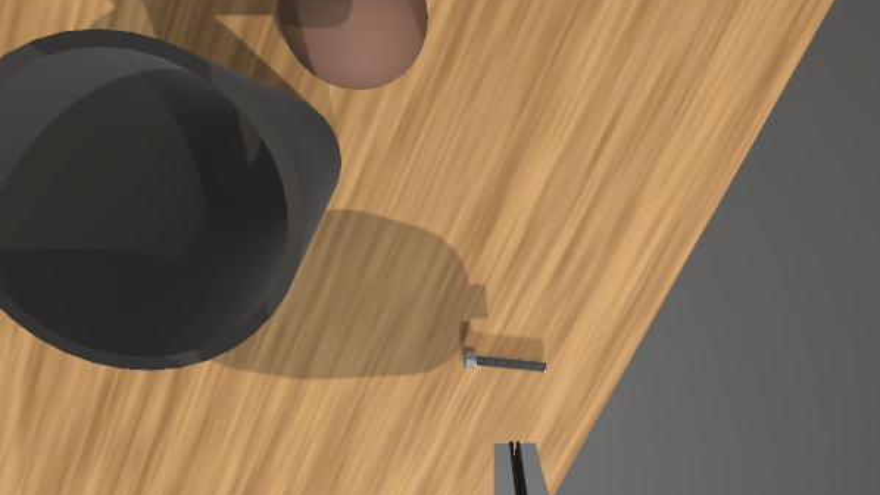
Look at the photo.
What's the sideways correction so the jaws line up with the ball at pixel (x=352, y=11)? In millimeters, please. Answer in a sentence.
Centering the tool tip on the ball at pixel (x=352, y=11) calls for a sideways translation of 42 mm left.
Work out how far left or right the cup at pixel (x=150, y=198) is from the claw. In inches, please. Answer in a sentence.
Centering the tool tip on the cup at pixel (x=150, y=198) calls for a sideways translation of 4.0 in left.
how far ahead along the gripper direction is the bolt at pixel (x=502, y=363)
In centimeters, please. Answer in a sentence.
Depth-wise, along the approach, the bolt at pixel (x=502, y=363) lies in front of the fingers by 6.0 cm.
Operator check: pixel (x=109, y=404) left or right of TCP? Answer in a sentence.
Pixel (x=109, y=404) is positioned to the gripper's left.
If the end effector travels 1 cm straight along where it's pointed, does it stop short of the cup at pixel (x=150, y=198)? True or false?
True
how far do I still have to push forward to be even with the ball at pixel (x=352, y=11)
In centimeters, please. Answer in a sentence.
Along the gripper's pointing direction, the ball at pixel (x=352, y=11) lies ahead of the fingertips by 2.8 cm.
